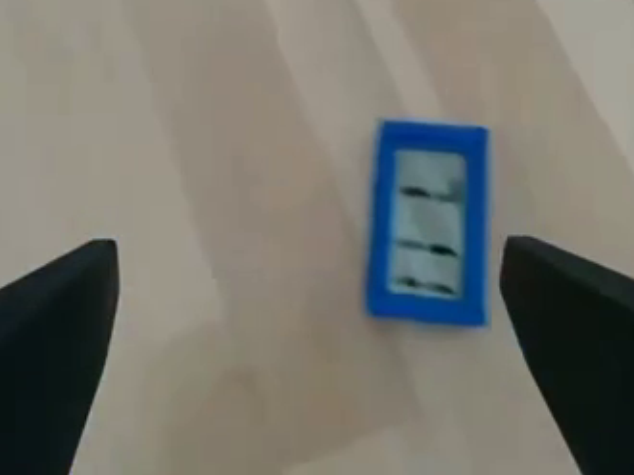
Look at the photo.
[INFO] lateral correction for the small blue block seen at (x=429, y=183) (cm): right: 4.5
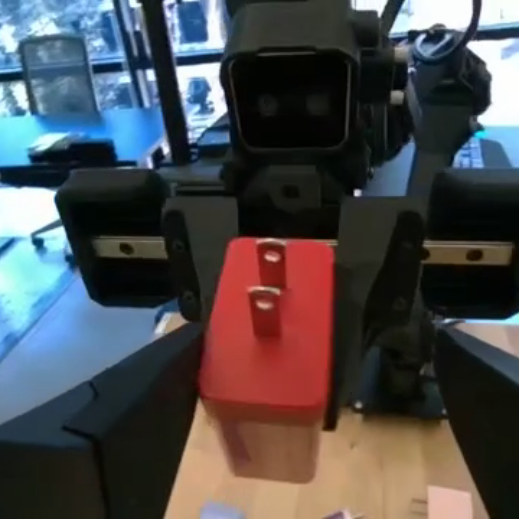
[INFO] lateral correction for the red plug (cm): left: 1.2
